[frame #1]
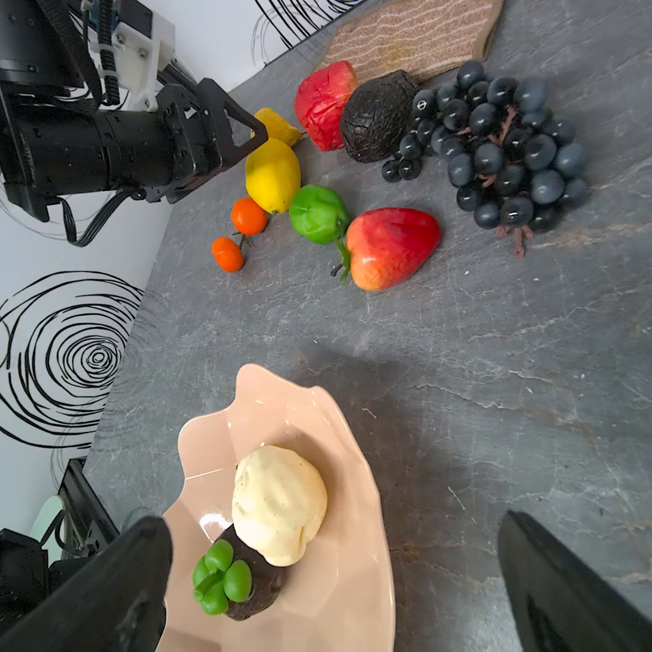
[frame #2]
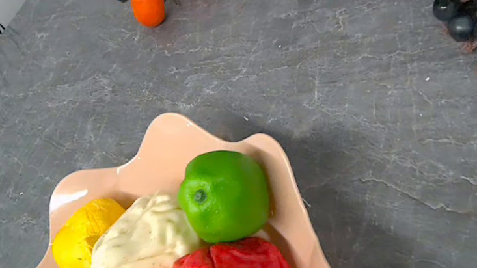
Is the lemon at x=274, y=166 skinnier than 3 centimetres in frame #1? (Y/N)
N.
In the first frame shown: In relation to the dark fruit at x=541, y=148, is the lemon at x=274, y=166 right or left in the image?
left
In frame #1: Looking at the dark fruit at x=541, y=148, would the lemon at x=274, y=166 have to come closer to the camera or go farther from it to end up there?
closer
